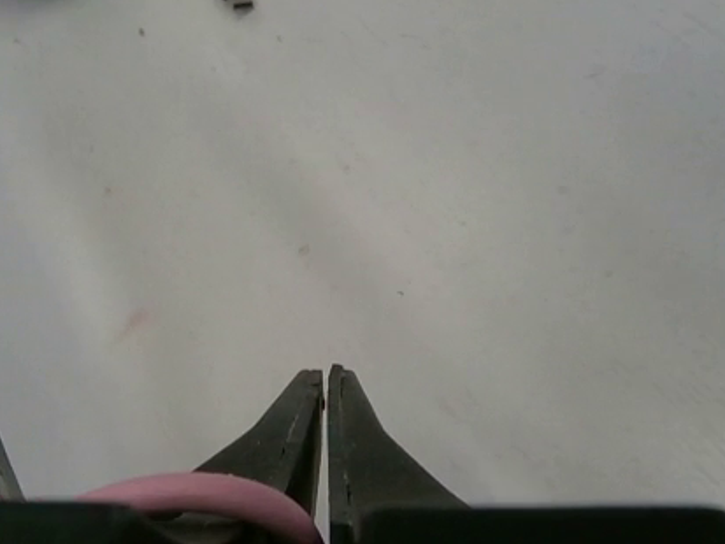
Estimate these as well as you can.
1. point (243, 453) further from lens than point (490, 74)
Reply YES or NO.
NO
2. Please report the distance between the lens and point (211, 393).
33.0 cm
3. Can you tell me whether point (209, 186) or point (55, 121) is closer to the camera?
point (209, 186)
